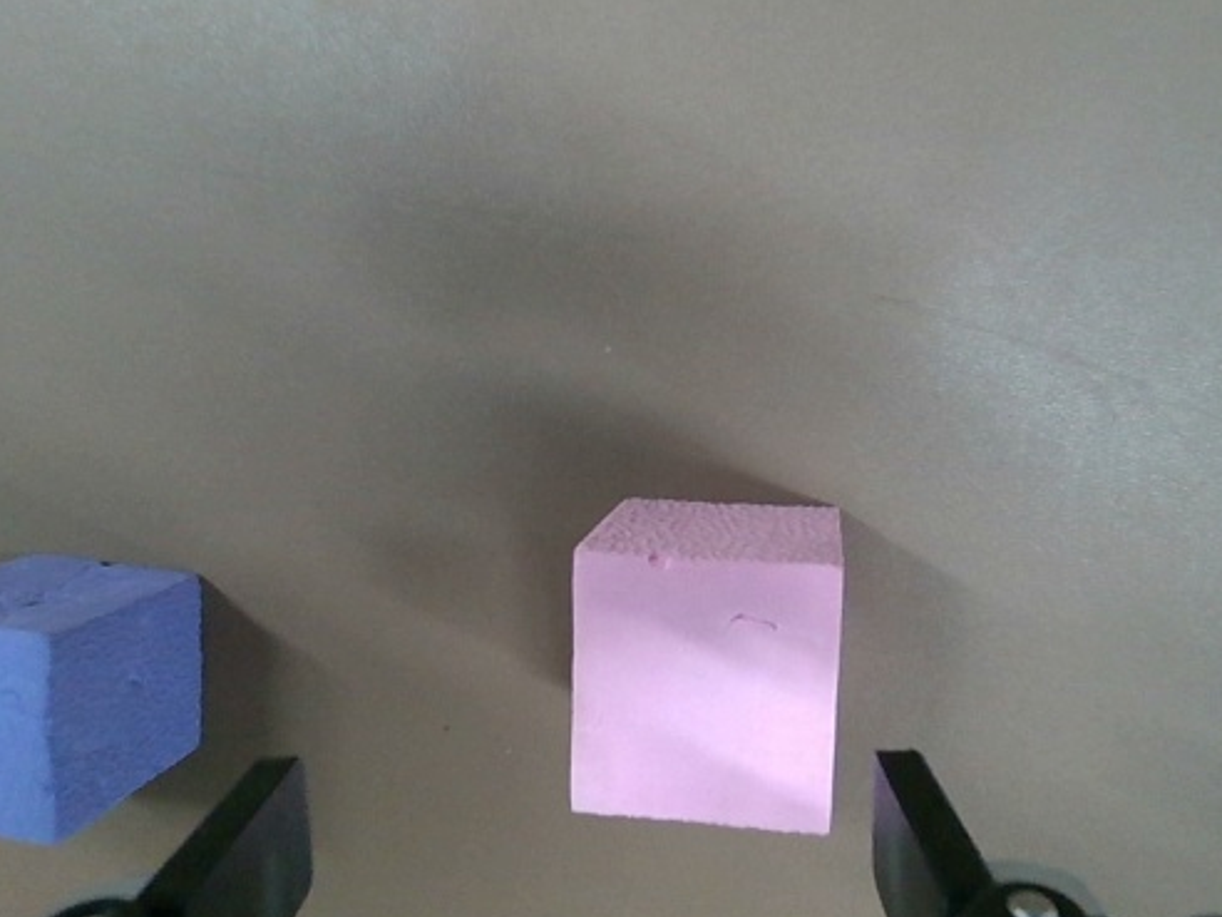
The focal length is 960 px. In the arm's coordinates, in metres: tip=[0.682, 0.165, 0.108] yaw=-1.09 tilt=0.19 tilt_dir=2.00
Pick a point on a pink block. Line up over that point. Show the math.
Pink block: pixel (709, 605)
Spot straight below the gripper: (653, 655)
Gap right in the image ≈ 0.012 m
Gap up in the image ≈ 0.012 m
Image right, in the arm's axes = (cos(yaw), sin(yaw)) = (cos(-1.09), sin(-1.09)) = (0.462, -0.887)
Image up, in the arm's axes = (-sin(yaw), cos(yaw)) = (0.887, 0.462)
Move = gap right × image right + gap up × image up = 0.012 × (0.462, -0.887) + 0.012 × (0.887, 0.462) = (0.016, -0.005) m
Goal = tip + move = (0.682, 0.165) + (0.016, -0.005) = (0.698, 0.160) m
Length of the move = √(0.016² + (-0.005)²) = 0.017 m
Lined up to begin with (within 0.02 m)? 0.017 < 0.02, so yes
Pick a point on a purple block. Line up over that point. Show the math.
Purple block: pixel (36, 684)
Spot straight below the gripper: (653, 655)
Gap right in the image ≈ -0.160 m
Gap up in the image ≈ -0.015 m
Image right, in the arm's axes = (cos(yaw), sin(yaw)) = (cos(-1.09), sin(-1.09)) = (0.462, -0.887)
Image up, in the arm's axes = (-sin(yaw), cos(yaw)) = (0.887, 0.462)
Move = gap right × image right + gap up × image up = -0.160 × (0.462, -0.887) + (-0.015) × (0.887, 0.462) = (-0.087, 0.135) m
Goal = tip + move = (0.682, 0.165) + (-0.087, 0.135) = (0.595, 0.300) m
Length of the move = √((-0.087)² + 0.135²) = 0.161 m
Lined up to begin with (within 0.02 m)? 0.161 ≥ 0.02, so no
